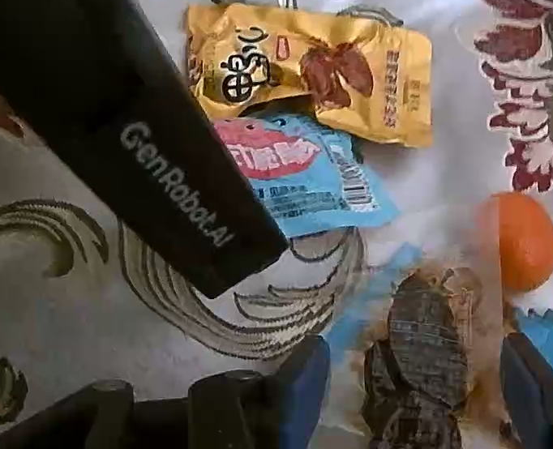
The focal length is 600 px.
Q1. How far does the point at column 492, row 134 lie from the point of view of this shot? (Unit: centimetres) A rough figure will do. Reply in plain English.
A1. From where the picture was taken, the point at column 492, row 134 is about 24 cm away.

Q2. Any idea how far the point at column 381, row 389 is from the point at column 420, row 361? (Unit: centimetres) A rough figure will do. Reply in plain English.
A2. As the crow flies, the point at column 381, row 389 to the point at column 420, row 361 is 1 cm.

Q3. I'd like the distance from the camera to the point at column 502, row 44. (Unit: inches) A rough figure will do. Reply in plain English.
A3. Relative to the camera, the point at column 502, row 44 sits at a depth of 10 in.

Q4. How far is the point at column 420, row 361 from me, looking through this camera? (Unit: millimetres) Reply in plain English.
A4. Measured from the camera, the point at column 420, row 361 is 139 mm away.

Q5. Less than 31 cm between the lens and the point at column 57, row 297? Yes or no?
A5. Yes

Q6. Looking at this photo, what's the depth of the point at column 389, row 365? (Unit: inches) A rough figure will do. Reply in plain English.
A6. Along the camera's viewing axis, the point at column 389, row 365 is 6 in out.

